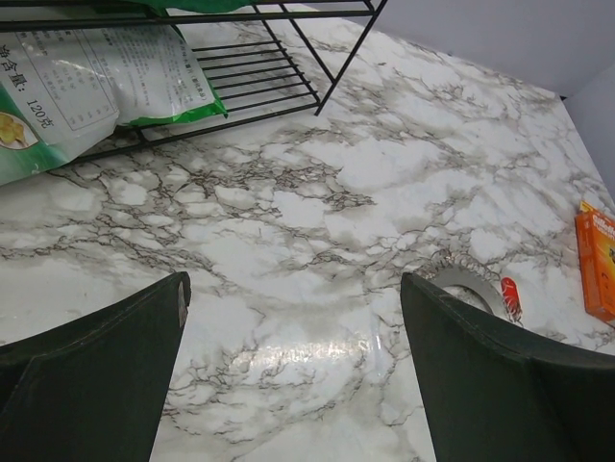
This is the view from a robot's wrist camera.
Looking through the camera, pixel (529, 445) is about 66 mm away.
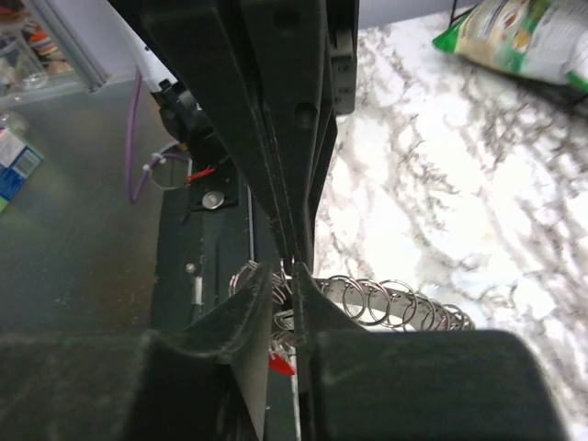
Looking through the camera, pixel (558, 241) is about 392 mm away.
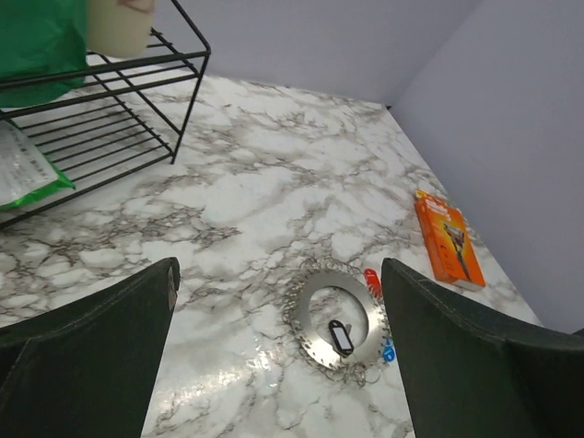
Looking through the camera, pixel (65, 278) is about 337 mm away.
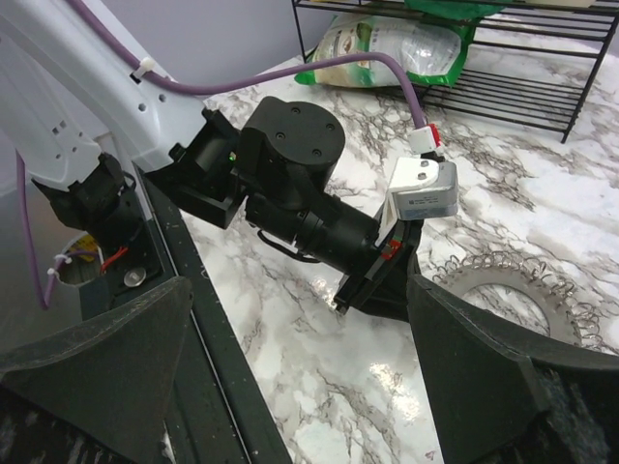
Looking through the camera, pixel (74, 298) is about 501 mm away.
